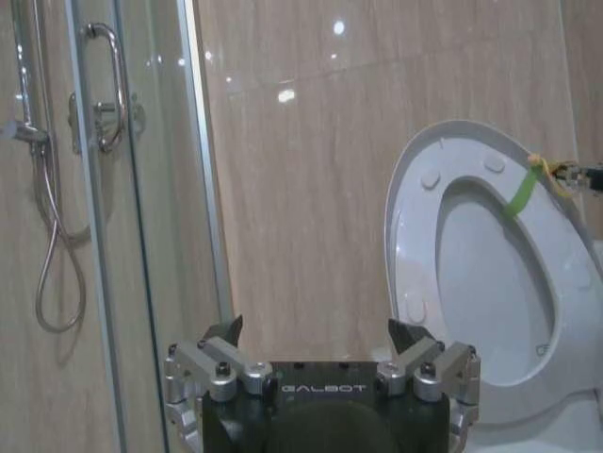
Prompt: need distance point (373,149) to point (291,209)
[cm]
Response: 28.2 cm

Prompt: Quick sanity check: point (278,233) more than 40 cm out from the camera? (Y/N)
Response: Y

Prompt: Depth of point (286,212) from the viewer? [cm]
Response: 91.8 cm

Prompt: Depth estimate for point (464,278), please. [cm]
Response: 62.5 cm

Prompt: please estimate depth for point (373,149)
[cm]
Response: 91.8 cm

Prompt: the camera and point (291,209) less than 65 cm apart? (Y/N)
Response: N

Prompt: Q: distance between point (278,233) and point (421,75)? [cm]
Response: 56.7 cm

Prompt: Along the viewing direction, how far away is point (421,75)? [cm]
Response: 92.7 cm

